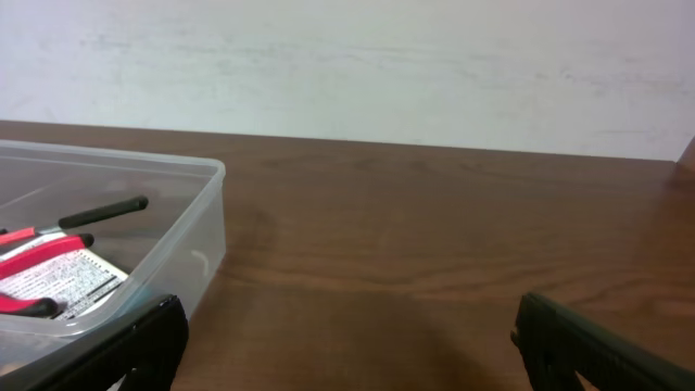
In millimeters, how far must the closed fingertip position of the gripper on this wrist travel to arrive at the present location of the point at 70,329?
157

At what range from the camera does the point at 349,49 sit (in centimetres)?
53.8

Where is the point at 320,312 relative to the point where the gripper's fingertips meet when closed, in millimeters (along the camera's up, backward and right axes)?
(-66, -206, -20)

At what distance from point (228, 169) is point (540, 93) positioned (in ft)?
1.64

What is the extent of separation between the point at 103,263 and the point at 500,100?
572 millimetres

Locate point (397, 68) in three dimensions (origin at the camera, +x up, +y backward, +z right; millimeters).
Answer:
(196, -550, 84)

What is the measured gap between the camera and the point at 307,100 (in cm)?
58.1

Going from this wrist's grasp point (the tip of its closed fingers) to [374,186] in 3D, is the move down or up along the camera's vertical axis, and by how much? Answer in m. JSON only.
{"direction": "up", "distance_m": 0.046}

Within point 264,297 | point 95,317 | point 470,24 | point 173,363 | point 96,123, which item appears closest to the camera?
point 173,363

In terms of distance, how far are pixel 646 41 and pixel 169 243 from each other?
0.68m

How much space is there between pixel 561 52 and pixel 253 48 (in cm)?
46.9

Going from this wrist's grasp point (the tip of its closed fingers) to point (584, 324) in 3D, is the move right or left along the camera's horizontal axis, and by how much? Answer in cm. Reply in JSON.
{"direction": "right", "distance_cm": 5.0}

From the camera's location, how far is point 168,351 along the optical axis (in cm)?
8.8

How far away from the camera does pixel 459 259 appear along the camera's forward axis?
36.5 centimetres

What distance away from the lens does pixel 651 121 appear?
22.58 inches

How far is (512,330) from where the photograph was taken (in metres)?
0.29

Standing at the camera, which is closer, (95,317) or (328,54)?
(95,317)

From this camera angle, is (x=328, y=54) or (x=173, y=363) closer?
(x=173, y=363)

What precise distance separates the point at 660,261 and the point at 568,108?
0.29 m

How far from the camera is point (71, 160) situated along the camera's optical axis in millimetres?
333

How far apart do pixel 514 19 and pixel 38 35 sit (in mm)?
722

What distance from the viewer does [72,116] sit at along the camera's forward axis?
0.61 metres

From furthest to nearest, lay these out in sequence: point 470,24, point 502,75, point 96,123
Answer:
point 96,123, point 502,75, point 470,24

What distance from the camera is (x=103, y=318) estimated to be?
0.18m

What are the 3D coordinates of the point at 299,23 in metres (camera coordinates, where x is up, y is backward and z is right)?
(0.253, -0.520, -0.067)

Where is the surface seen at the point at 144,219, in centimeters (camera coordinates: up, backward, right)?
(-2.7, -36.1, -20.6)
